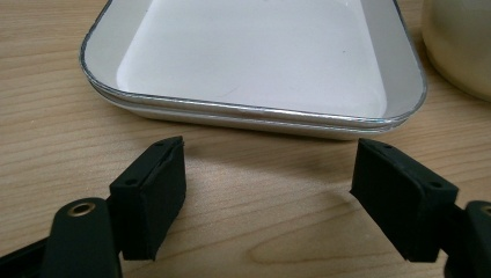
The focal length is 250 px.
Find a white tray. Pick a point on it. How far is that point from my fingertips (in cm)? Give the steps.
Where the fingertips would meet: at (267, 156), depth ≈ 11.4 cm
White tray: at (302, 67), depth ≈ 13.7 cm
Ahead = object depth - fingertip depth = 13.7 - 11.4 = 2.3 cm
Right of the fingertips ≈ 2.2 cm
Down from the fingertips ≈ -4.7 cm
Distance = sqrt(ahead^2 + right^2 + down^2) = sqrt(2.3^2 + 2.2^2 + (-4.7)^2) = 5.7 cm
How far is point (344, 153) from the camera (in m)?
0.119
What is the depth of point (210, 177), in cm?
10.8
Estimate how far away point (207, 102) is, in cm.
9.5
